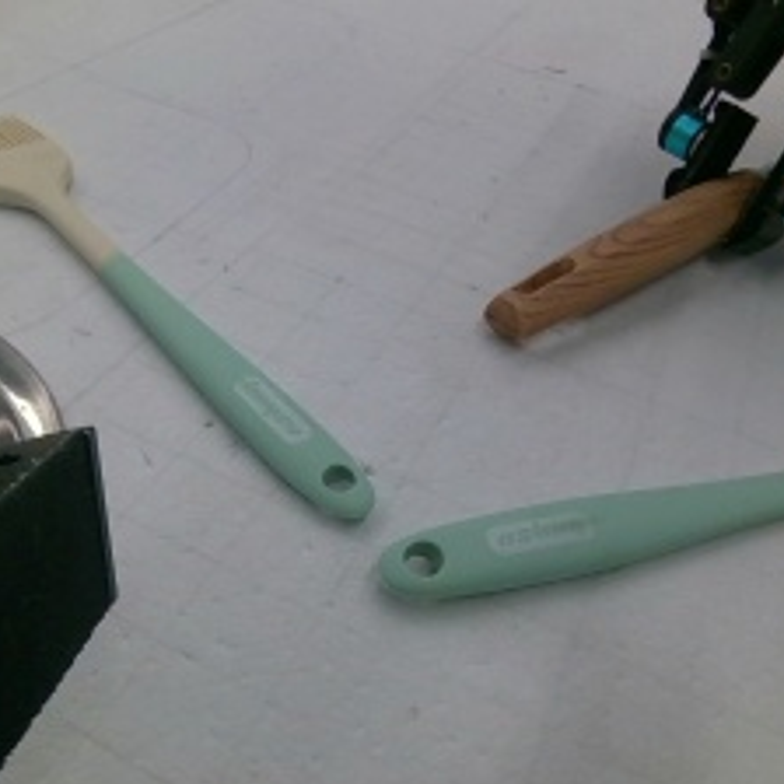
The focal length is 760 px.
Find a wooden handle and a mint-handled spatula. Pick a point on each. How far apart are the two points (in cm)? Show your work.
Wooden handle: pixel (624, 257), depth: about 22.9 cm
Mint-handled spatula: pixel (5, 162), depth: about 24.1 cm
Difference across the image: about 19.6 cm
Depth difference = 24.1 - 22.9 = 1.2 cm
Total distance = sqrt(difference across the image^2 + depth difference^2) = sqrt(19.6^2 + 1.2^2) = 19.6 cm
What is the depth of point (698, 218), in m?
0.245
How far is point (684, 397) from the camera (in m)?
0.210
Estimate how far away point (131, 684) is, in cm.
13.7
